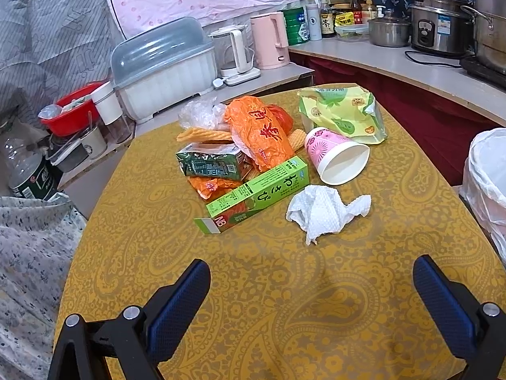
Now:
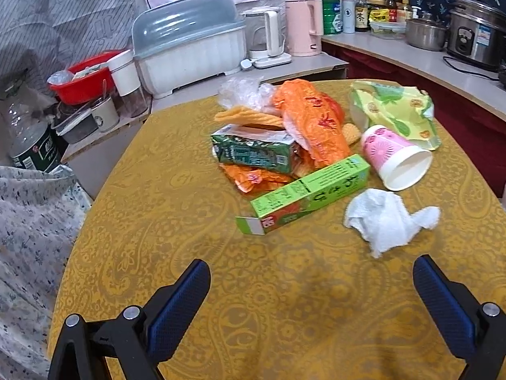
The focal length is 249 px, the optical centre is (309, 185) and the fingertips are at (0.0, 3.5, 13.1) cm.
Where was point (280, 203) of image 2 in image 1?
[228, 204]
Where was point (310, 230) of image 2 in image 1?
[257, 226]
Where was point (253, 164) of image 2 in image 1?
[210, 175]
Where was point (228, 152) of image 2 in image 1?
[190, 166]
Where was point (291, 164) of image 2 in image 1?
[240, 171]
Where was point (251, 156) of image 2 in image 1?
[208, 168]
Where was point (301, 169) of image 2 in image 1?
[251, 174]
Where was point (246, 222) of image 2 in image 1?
[203, 223]
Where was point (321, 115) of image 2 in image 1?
[263, 126]
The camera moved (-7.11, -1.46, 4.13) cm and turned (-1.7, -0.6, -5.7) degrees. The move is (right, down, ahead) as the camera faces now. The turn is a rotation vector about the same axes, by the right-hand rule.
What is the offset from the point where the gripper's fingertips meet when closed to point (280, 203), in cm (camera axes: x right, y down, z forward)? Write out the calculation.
Same point in image 1: (228, 204)
Lens distortion: too large to triangulate
Depth ≈ 26.6 cm
Right of the camera = (x − centre x) × depth / focal length = (280 − 309) × 26.6 / 249 = -3.1 cm
Down from the camera = (y − centre y) × depth / focal length = (203 − 185) × 26.6 / 249 = 1.9 cm
Offset = (right, down, depth) − fingertips = (-3.1, 1.9, 26.6) − (0.0, 3.5, 13.1) = (-3.1, -1.6, 13.5) cm
If I closed now, would that point be between the fingertips? no
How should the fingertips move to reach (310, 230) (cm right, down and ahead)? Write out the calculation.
Same point in image 1: (257, 226)
Lens distortion: small
Without the rotation = (257, 226) rotated by (1.7, 0.6, 5.7) degrees = (256, 213)
Shift in x = 256 − 310 = -54 px
Pixels from centre = 256 − 309 = -53 px
Depth = (focal length × move right − pixels from centre × move ahead) / shift = (249 × (-7.11) − (-53) × 4.13) / (-54) = (-1770.39 − (-218.89)) / (-54) = -1551.5 / (-54) = 28.7 cm
Right of the camera ≈ 0.0 cm
Down from the camera ≈ 5.3 cm
Offset = (right, down, depth) − fingertips = (0.0, 5.3, 28.7) − (0.0, 3.5, 13.1) = (0.0, 1.8, 15.6) cm
If I closed now, would that point be between the fingertips? no
